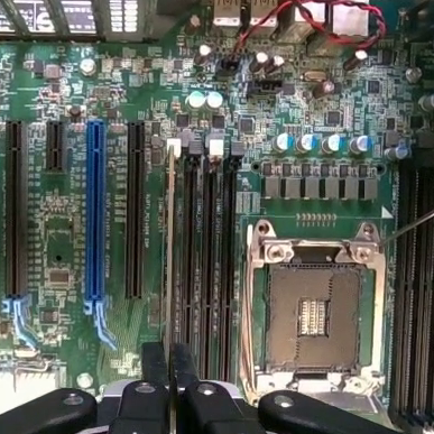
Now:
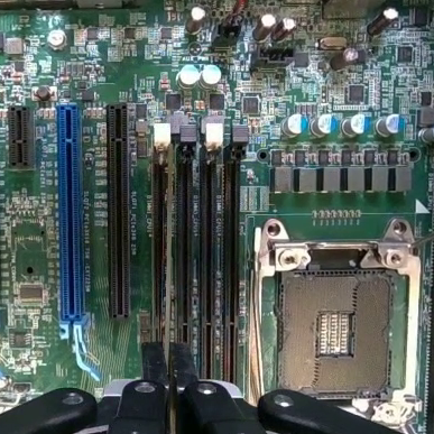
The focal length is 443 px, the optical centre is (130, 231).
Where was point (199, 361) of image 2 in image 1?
[199, 339]
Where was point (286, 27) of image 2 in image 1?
[276, 63]
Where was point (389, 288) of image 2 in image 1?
[359, 280]
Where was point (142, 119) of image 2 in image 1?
[157, 134]
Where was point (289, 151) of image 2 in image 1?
[278, 164]
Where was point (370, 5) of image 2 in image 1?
[345, 46]
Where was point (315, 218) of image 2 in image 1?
[298, 220]
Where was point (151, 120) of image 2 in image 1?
[164, 135]
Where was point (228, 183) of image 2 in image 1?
[226, 189]
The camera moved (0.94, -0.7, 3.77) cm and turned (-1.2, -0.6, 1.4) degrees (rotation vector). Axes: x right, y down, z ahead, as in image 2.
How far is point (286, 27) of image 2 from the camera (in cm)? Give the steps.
Same point in image 1: (276, 63)
Lens distortion: small
Without the rotation = (276, 63) rotated by (1.2, 0.6, -1.4) degrees = (278, 48)
Shift in y = 48 - 27 = 21 px
Pixels from centre = 48 - 231 = -183 px
Depth = (focal length * move down - pixels from centre * move ahead) / shift = (443 * (-0.7) - (-183) * 3.77) / 21 = (-310.1 - (-689.91)) / 21 = 379.81 / 21 = 18.1 cm
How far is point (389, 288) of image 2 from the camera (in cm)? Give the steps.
Same point in image 1: (359, 280)
Lens distortion: small
Without the rotation = (359, 280) rotated by (1.2, 0.6, -1.4) degrees = (365, 265)
Shift in x = 365 - 389 = -24 px
Pixels from centre = 365 - 130 = 235 px
Depth = (focal length * move right - pixels from centre * move ahead) / shift = (443 * 0.94 - 235 * 3.77) / (-24) = (416.42 - 885.95) / (-24) = -469.53 / (-24) = 19.6 cm
